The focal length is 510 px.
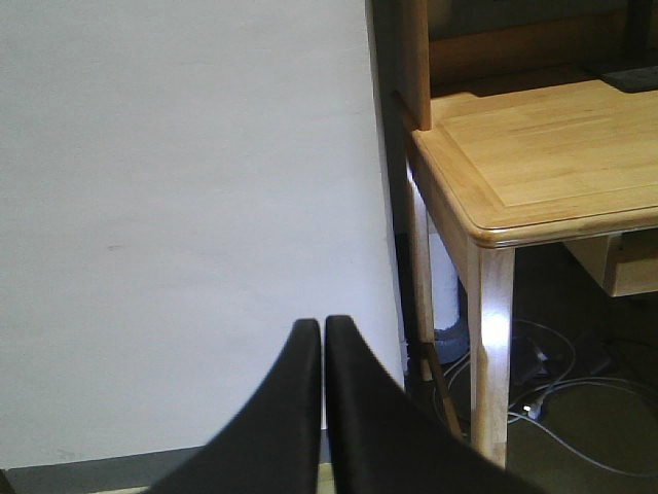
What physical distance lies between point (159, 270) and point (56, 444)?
0.520 metres

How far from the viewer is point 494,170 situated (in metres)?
0.616

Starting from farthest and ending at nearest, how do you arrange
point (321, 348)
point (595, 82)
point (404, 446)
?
point (595, 82) > point (321, 348) > point (404, 446)

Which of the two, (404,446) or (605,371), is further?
(605,371)

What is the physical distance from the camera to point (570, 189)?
1.806 ft

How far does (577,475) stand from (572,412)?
16.1 centimetres

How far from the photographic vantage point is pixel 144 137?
755 mm

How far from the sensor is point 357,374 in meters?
0.090

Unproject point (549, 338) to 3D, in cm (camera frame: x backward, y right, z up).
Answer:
(-135.3, 60.5, -29.6)

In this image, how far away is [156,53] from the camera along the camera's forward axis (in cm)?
69.6

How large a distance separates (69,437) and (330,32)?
959 mm

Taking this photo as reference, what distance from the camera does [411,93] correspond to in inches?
30.94

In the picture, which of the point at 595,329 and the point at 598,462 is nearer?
the point at 598,462

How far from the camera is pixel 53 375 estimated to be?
0.984m

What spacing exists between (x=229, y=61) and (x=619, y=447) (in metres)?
1.093

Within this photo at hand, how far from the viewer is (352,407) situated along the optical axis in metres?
0.080

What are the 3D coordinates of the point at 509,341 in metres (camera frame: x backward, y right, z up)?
(-0.609, 0.226, -0.137)

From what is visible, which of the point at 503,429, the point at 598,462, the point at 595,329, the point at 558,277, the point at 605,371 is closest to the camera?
the point at 503,429

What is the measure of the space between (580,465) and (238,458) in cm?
123.3

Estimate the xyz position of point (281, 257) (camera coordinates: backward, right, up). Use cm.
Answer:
(-86.4, -6.3, -5.5)

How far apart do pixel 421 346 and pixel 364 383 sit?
1205 mm

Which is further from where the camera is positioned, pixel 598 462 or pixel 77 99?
pixel 598 462

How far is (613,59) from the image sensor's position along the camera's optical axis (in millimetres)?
898
